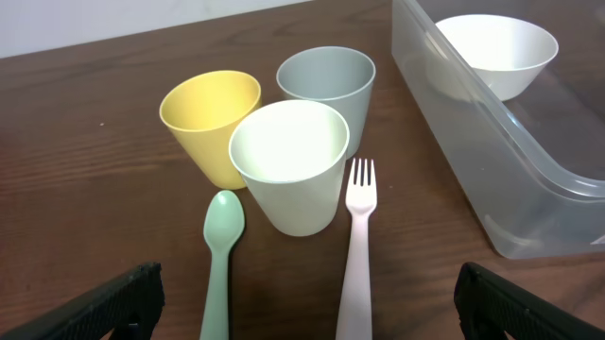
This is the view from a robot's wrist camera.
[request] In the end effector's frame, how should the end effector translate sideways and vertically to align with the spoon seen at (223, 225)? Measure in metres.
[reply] left: 0.065m / down: 0.077m
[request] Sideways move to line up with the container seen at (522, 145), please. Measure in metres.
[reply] right: 0.118m
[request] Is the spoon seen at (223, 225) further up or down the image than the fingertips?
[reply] up
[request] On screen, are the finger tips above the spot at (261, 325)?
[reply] yes
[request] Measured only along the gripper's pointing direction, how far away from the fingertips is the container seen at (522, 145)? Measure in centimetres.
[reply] 8.3cm
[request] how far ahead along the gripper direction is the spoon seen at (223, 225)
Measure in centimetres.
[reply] 13.3cm
